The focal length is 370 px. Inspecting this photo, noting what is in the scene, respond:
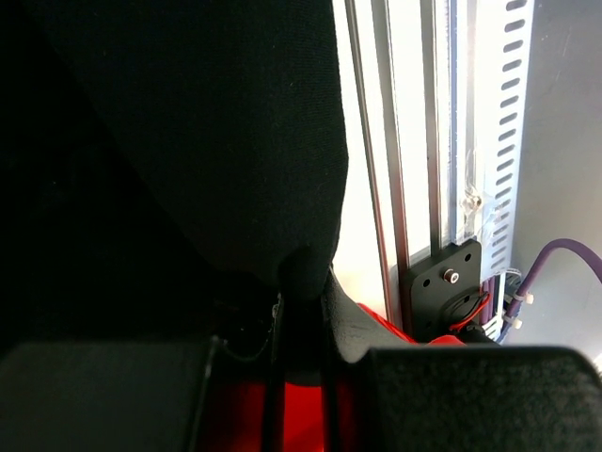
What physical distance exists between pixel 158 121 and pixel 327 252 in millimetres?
59

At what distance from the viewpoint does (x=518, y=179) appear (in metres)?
0.273

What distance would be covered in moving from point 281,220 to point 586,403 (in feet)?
0.255

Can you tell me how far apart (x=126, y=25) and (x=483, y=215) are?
25.0 centimetres

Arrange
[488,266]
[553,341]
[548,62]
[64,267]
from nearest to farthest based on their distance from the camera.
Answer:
[64,267] → [548,62] → [488,266] → [553,341]

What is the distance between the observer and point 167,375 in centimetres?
3.3

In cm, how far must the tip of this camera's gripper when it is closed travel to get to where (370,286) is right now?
10.3

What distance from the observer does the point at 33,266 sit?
148mm

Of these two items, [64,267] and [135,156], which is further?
[64,267]

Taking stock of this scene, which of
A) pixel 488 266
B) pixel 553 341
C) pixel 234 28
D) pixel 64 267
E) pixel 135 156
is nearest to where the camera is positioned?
pixel 234 28

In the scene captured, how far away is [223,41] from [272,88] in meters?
0.015

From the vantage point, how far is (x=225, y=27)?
0.086 metres

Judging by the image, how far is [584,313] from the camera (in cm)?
43.9

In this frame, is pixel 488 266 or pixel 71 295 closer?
pixel 71 295

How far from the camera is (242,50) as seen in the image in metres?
0.087

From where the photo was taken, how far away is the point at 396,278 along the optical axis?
0.821ft

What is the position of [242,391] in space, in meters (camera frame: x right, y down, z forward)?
(-0.008, 0.022, 0.048)

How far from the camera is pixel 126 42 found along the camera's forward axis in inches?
3.68

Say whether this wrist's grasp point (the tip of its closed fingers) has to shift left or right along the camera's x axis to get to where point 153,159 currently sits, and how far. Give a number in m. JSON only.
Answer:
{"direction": "left", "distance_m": 0.042}

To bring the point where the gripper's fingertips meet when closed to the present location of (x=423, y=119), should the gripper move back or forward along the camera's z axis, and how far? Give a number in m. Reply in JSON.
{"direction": "forward", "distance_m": 0.060}

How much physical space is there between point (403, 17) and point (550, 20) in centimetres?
11.8

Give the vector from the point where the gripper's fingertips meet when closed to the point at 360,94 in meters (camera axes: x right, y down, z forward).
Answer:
(0.029, -0.085, 0.035)

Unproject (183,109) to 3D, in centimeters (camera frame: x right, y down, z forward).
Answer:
(-3.2, -3.1, 9.5)

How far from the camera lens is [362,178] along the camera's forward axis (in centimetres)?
20.5

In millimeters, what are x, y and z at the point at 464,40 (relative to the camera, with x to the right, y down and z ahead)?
(87, -103, 201)

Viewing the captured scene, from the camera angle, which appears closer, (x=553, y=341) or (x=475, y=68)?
(x=475, y=68)
